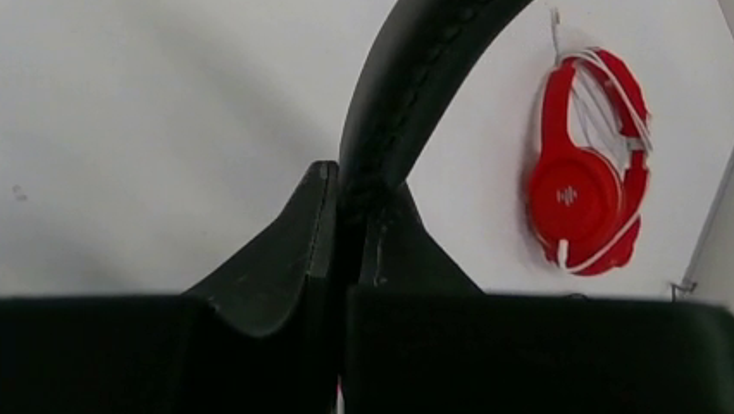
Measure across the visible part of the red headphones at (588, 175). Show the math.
True size ≈ 20.4 cm
Opposite edges: (573, 271), (609, 53)
Apparent size = √((609 - 573)² + (271 - 53)²) = 221 px
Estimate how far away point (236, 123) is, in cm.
40.9
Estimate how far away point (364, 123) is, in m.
0.108
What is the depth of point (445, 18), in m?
0.099
